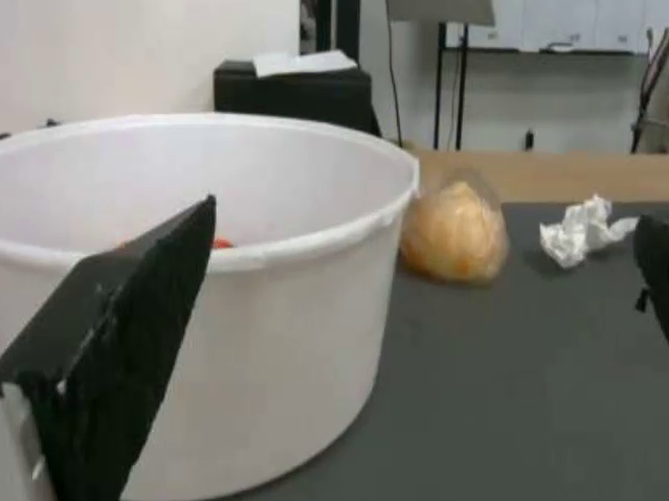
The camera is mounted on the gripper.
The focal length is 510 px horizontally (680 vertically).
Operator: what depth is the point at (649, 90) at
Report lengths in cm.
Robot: approximately 196.4cm
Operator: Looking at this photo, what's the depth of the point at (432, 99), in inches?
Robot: approximately 115.2in
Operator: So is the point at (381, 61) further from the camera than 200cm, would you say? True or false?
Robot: true
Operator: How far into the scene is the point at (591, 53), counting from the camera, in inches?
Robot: approximately 107.4in
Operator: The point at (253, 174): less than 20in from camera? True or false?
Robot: true
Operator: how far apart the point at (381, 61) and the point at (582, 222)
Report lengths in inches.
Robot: approximately 99.9in
